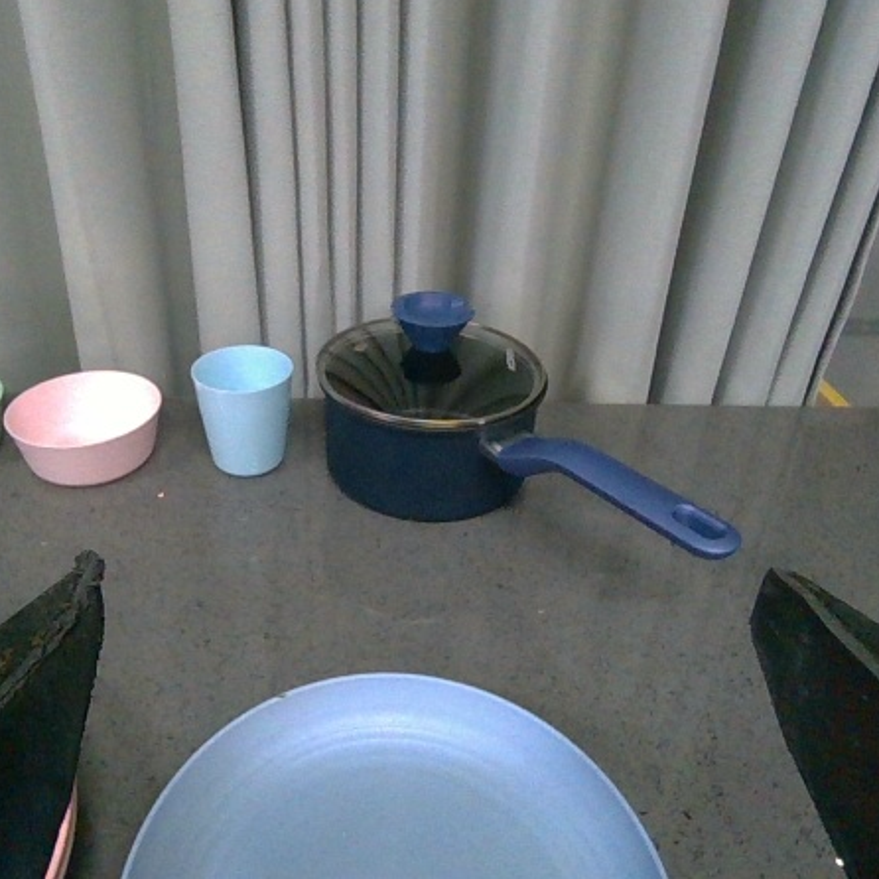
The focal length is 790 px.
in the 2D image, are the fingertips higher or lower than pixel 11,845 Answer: higher
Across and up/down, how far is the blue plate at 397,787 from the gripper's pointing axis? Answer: right: 1.0 centimeters; down: 27.0 centimeters
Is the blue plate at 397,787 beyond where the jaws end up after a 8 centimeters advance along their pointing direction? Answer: yes
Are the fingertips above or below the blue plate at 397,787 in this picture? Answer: above
